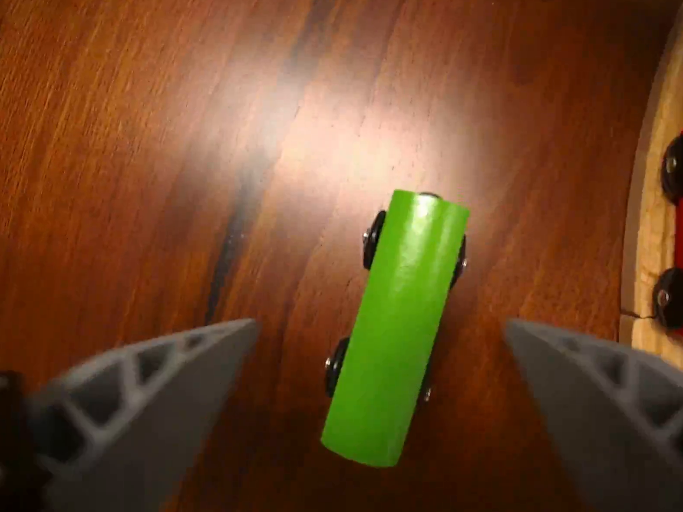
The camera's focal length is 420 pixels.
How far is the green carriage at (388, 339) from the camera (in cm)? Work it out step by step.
True size ~ 7.0 cm
Edges: (353, 460), (431, 194)
Size in pixels = sqrt((431 - 353)**2 + (460 - 194)**2) = 277 px
Depth = focal length * true size / size in pixels = 420 * 7.0 / 277 = 10.6 cm
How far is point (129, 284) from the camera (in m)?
0.15
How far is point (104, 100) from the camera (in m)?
0.16
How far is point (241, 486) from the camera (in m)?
0.14
